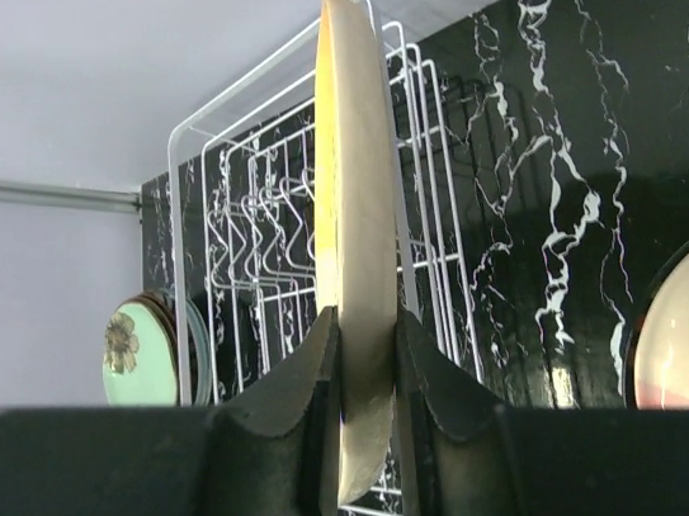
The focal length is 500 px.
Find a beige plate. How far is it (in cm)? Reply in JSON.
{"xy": [354, 214], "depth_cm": 12.2}
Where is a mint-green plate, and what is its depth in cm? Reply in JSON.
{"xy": [137, 360], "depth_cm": 69.8}
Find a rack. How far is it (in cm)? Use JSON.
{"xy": [259, 246], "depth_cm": 61.5}
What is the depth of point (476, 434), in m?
0.041
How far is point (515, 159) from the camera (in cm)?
39.0
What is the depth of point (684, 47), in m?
0.313
